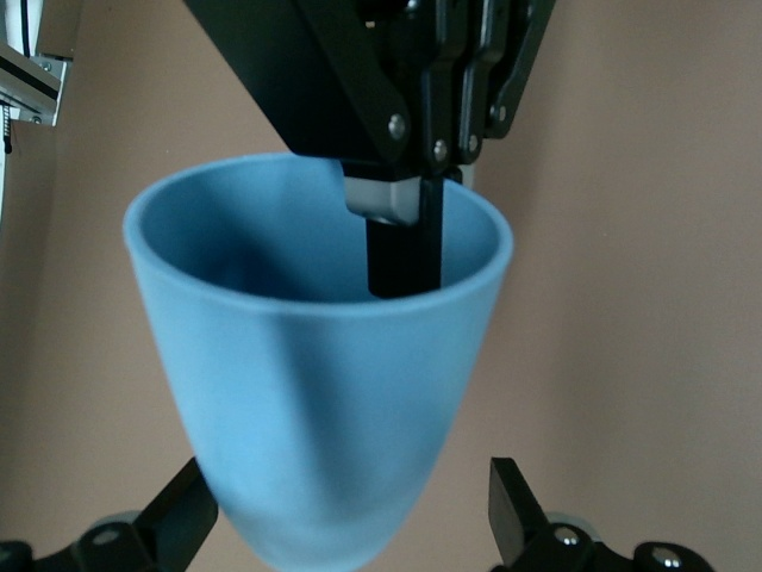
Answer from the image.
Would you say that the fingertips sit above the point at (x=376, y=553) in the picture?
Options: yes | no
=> yes
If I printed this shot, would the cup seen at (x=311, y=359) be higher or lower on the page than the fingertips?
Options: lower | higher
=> higher
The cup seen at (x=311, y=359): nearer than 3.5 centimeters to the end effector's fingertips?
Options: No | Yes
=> No
